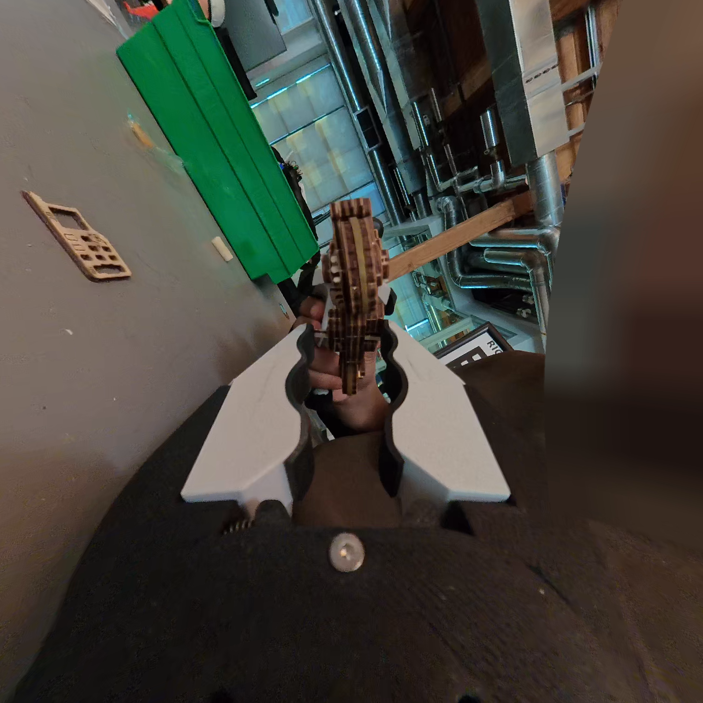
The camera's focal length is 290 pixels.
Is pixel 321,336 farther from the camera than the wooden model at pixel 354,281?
Yes.
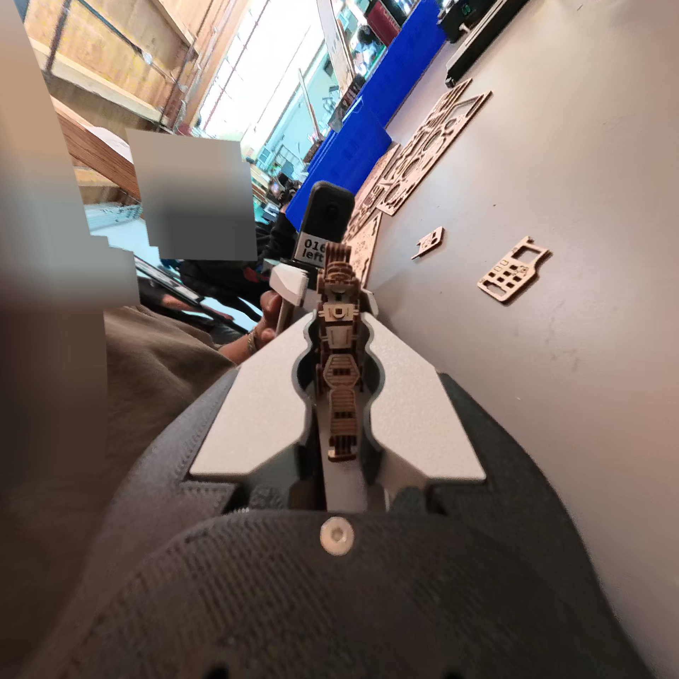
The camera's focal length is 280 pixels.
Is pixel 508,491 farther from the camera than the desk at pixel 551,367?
No.
